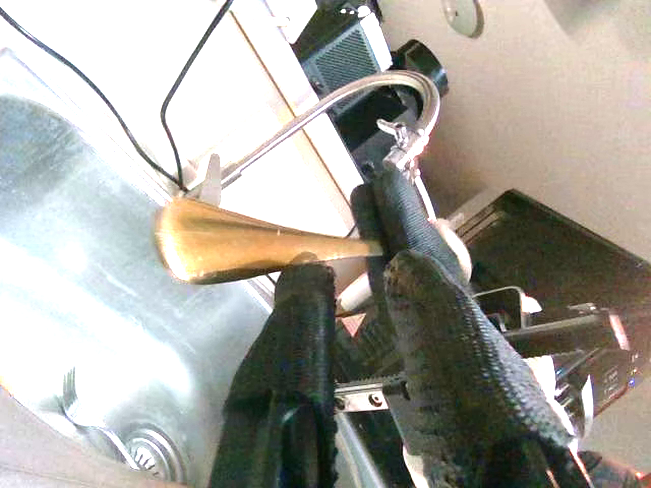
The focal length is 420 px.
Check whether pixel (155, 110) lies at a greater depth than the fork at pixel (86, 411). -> yes
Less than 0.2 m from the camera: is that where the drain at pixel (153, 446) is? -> no
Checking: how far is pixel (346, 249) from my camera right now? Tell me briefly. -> It's roughly 0.132 m from the lens.
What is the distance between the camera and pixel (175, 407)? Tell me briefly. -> 0.552 m or so.
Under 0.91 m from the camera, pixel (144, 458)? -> yes
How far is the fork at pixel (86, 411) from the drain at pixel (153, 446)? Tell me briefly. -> Just about 0.099 m.
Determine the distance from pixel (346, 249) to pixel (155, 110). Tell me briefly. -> It's about 0.483 m.
